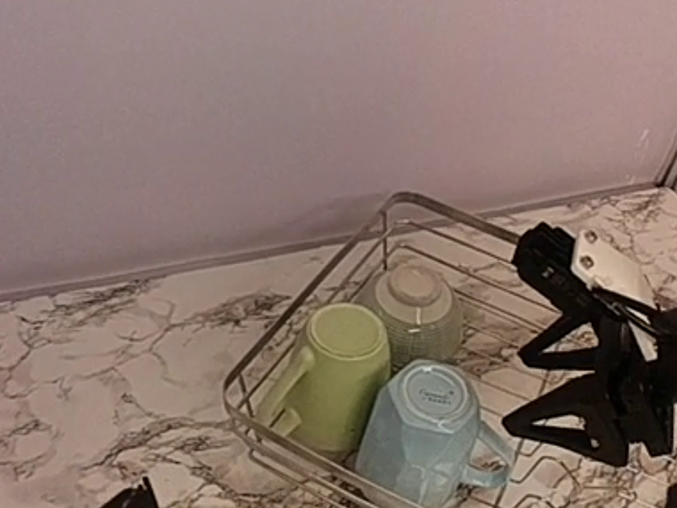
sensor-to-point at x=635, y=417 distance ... 289 mm
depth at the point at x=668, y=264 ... 740 mm
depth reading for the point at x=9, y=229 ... 557 mm
